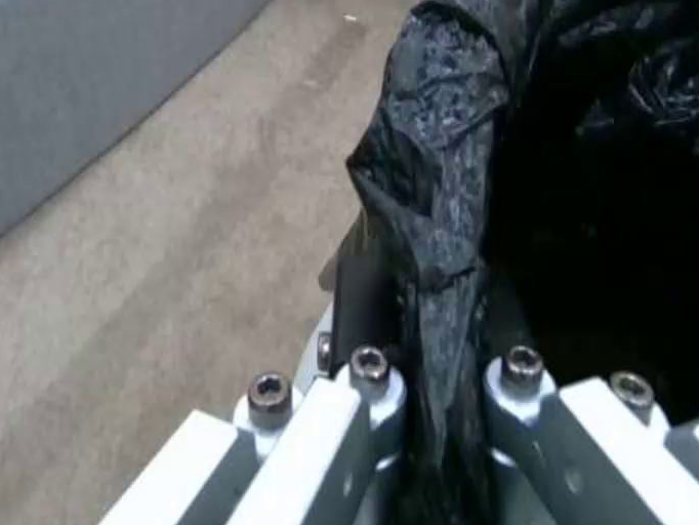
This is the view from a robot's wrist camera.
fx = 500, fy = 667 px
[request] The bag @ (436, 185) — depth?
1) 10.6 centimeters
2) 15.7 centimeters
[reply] 1
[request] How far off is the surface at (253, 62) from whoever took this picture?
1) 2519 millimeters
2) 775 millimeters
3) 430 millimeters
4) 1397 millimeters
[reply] 2
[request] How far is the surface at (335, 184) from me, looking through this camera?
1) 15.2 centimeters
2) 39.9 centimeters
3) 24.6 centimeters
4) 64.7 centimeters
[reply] 4
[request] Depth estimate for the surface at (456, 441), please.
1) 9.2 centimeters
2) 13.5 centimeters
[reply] 1
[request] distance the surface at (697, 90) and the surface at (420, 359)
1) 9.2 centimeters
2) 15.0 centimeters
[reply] 2
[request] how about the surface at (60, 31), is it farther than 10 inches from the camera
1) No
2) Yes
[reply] 2
